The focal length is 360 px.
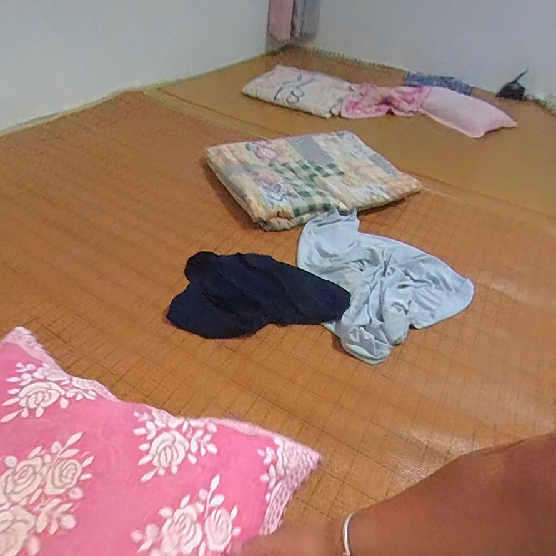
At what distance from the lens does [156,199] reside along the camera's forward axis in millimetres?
1097

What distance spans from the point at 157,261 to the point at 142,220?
18.1cm

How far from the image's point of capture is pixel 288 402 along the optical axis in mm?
648

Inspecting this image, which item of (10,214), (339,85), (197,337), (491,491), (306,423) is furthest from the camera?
(339,85)

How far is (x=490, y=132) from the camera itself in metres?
1.656

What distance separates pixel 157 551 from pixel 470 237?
1.010 metres

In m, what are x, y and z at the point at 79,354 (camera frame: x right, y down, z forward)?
(-0.372, 0.144, 0.685)

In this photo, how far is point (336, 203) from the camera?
1033 mm

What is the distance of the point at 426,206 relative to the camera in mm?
1129

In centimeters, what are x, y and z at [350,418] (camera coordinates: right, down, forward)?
(12.3, 24.1, 62.4)

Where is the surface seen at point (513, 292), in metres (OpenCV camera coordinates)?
(0.585, 0.035, 0.907)

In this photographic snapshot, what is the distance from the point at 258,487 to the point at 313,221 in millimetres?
690

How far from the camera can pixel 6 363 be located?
0.561 metres

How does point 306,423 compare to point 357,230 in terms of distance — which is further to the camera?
point 357,230

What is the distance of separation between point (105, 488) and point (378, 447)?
0.405 m

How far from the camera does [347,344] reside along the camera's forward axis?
0.727 m

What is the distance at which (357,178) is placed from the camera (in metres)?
1.114

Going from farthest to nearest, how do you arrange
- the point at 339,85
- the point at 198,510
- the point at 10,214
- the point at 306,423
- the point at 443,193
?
the point at 339,85 > the point at 443,193 > the point at 10,214 > the point at 306,423 > the point at 198,510

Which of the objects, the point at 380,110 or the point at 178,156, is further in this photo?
the point at 380,110

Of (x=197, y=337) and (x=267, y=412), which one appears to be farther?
(x=197, y=337)

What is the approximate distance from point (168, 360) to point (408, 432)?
1.452 ft

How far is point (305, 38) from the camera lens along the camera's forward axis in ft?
7.747

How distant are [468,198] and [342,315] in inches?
28.44
